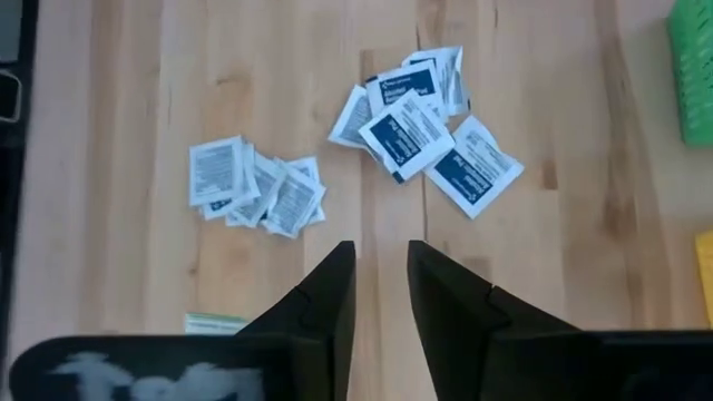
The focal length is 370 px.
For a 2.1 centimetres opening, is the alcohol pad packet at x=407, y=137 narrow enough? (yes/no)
no
